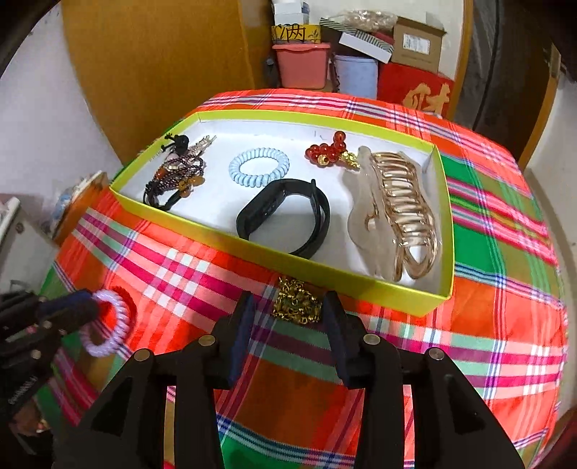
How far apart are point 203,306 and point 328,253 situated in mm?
87

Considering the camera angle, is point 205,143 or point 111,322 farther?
point 205,143

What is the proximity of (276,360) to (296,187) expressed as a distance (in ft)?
0.375

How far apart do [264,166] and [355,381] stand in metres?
0.182

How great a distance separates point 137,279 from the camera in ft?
0.464

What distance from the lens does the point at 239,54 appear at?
0.471 meters

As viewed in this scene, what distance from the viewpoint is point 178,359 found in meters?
0.064

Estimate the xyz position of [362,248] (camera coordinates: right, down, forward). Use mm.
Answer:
(48, 4, 137)

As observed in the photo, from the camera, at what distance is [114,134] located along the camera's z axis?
717 millimetres

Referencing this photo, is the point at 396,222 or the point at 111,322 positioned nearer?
the point at 396,222

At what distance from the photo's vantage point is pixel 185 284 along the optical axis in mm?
138

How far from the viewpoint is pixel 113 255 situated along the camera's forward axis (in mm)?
156

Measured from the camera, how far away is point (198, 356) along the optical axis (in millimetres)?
67

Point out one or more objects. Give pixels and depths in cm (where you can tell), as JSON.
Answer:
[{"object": "gold chain", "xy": [298, 305]}, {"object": "black band", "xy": [285, 217]}, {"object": "blue spiral hair tie", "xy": [259, 167]}, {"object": "yellow tray", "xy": [361, 285], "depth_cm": 10.5}]

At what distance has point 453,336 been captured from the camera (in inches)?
3.95

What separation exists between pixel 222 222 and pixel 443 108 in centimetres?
120.3

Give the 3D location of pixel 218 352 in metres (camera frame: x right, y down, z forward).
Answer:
(-0.025, 0.041, 0.072)
